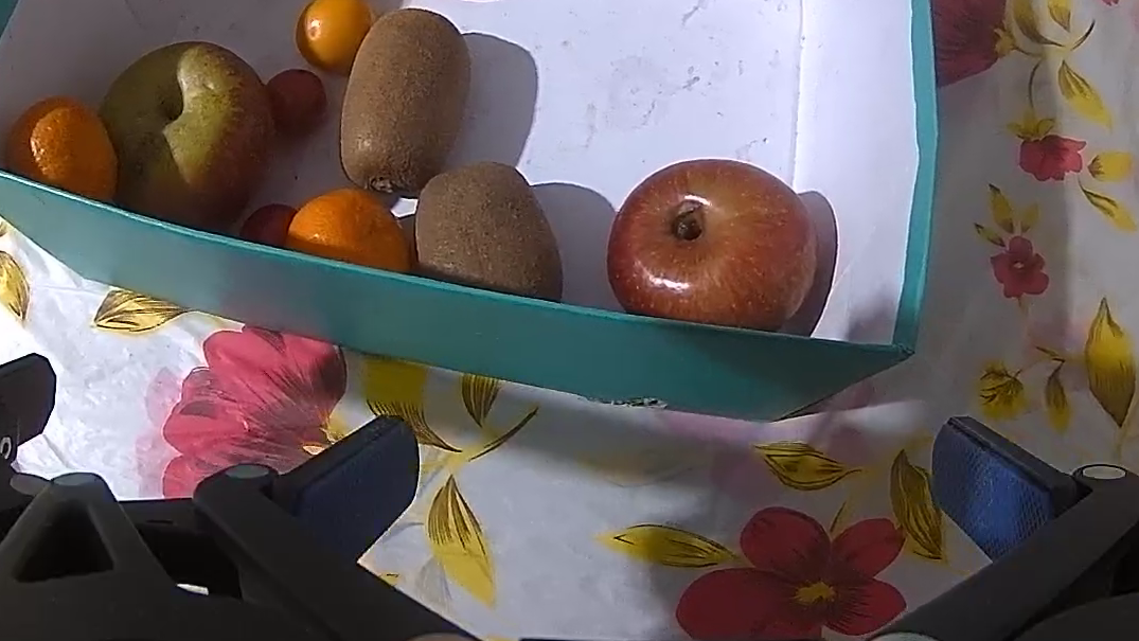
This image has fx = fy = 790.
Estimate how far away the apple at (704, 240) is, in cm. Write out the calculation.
Physical span: about 6.7 cm
Opposite edges: (609, 230), (817, 253)
Span in the image = sqrt((817 - 609)^2 + (253 - 230)^2) = 209 px
Depth = focal length * physical span / span in the image = 790 * 6.7 / 209 = 25.3 cm
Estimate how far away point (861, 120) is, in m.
0.262
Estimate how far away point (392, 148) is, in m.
0.261
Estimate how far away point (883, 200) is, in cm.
23.2
